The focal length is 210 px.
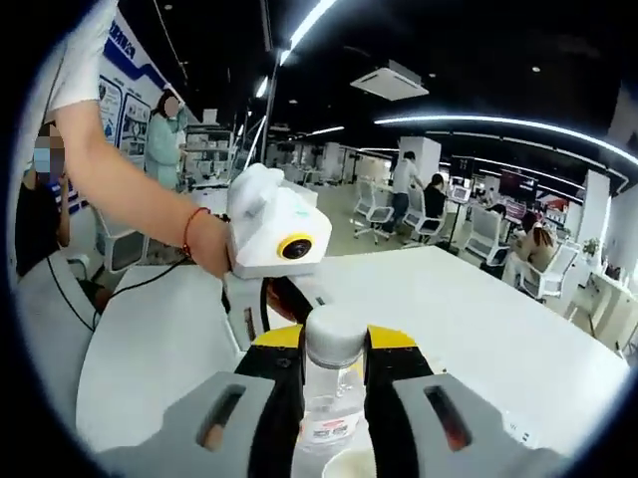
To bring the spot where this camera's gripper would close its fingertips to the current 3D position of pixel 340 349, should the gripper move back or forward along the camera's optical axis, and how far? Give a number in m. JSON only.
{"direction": "back", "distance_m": 0.035}

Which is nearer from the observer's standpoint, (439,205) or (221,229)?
(221,229)

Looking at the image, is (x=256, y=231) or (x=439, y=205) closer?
(x=256, y=231)

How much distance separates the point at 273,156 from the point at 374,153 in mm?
2640

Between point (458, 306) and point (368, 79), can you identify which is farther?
point (368, 79)

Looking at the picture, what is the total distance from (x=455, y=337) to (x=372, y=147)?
5.581m

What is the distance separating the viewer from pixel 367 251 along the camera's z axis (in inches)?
112.69

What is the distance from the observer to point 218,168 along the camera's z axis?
3899 millimetres

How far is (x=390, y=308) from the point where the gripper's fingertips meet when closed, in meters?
0.358

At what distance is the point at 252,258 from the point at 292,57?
3.579 meters

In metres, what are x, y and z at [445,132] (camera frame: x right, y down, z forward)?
(3.106, -2.674, 4.643)

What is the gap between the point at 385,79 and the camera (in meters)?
2.355

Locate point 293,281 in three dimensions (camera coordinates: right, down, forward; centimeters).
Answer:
(-3.2, 4.4, 17.8)

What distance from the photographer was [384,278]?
1.892 feet

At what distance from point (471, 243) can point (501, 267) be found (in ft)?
1.686

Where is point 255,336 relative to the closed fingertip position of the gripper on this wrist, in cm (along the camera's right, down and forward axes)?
(-6.6, 2.2, 0.6)

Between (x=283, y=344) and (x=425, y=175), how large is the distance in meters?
5.542

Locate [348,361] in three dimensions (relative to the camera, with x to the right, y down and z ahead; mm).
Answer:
(10, 70, 98)

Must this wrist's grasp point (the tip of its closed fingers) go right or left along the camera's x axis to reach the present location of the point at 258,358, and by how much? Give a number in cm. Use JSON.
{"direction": "left", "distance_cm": 4.1}

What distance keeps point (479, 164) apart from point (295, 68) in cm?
496.1

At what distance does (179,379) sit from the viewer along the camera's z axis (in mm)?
178

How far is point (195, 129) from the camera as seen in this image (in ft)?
11.985

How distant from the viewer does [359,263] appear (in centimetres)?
65.0

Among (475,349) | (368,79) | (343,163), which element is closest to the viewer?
(475,349)

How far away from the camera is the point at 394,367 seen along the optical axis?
67 mm

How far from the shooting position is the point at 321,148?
5.260 metres

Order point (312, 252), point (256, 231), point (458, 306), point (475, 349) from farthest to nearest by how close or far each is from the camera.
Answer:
point (458, 306) → point (475, 349) → point (312, 252) → point (256, 231)
